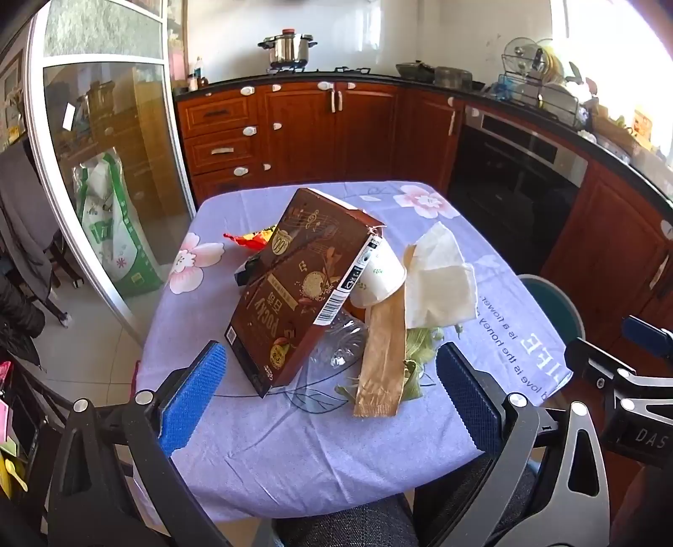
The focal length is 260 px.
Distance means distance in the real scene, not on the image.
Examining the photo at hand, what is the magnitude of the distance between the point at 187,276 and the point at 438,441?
407 millimetres

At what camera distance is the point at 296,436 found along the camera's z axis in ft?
0.684

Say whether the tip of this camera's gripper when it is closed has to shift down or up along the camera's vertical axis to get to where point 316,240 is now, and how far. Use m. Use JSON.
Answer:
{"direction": "up", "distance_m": 0.063}

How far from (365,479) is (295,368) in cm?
12.7

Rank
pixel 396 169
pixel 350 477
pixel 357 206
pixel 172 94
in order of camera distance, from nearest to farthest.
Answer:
pixel 350 477 → pixel 357 206 → pixel 172 94 → pixel 396 169

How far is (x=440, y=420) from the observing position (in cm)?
21.4

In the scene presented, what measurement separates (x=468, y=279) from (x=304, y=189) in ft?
0.633

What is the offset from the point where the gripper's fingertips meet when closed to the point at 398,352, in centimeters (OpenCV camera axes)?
(5.8, 3.1, 7.1)

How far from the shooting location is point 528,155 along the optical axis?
58.9cm

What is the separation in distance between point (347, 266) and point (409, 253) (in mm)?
124

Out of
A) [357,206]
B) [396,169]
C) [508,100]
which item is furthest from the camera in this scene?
[396,169]

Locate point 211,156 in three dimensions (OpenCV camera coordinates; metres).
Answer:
(-0.628, -0.623, 1.180)

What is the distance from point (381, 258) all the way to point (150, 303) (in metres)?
1.101

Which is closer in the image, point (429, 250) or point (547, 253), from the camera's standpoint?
point (429, 250)

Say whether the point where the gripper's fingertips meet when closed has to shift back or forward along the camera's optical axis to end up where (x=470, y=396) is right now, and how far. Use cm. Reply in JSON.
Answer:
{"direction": "back", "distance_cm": 5.5}

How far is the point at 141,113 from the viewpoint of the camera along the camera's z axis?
0.670 metres

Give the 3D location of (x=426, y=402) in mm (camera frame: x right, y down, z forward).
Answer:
(102, 135, 232)

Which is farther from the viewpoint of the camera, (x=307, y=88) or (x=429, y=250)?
(x=307, y=88)

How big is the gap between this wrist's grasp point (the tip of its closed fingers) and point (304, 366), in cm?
15.2

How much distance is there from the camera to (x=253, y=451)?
0.194 metres

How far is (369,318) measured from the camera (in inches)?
10.26

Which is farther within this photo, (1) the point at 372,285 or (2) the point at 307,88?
(2) the point at 307,88

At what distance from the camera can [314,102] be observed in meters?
1.133

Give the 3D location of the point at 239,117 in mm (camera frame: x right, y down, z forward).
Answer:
(-454, -793, 1088)

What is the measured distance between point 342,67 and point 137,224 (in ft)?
4.755

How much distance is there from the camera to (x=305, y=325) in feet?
0.692

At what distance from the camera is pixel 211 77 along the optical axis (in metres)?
1.221
